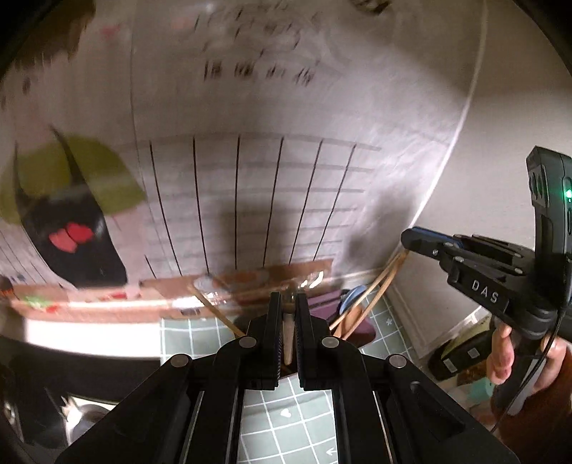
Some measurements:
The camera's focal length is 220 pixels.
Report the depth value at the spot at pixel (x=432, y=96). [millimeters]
about 182 millimeters
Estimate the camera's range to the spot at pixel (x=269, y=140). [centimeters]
about 18.9 centimeters
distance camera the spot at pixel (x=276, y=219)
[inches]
about 10.4 inches
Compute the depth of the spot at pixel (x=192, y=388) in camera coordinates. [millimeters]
about 59 millimeters
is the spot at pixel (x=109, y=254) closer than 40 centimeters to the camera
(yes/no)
yes
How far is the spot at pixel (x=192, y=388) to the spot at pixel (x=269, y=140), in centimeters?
about 19.5 centimeters
